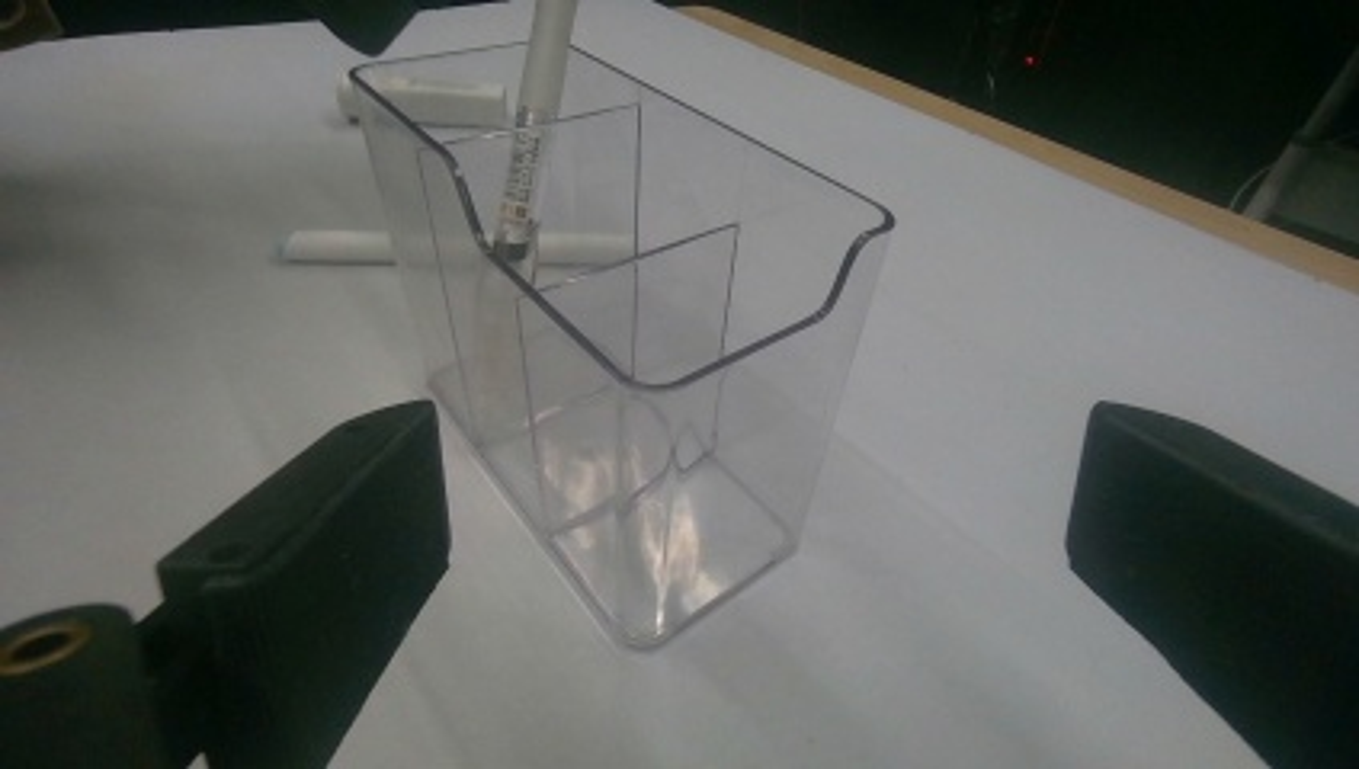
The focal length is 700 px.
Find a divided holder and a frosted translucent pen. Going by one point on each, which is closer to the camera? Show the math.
Divided holder: at (616, 328), depth ≈ 15.8 cm
Frosted translucent pen: at (517, 216), depth ≈ 18.5 cm
Compare the depths: 15.8 < 18.5
Closer: divided holder
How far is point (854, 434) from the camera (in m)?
0.233
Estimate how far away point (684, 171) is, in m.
0.176
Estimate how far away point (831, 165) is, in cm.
39.6
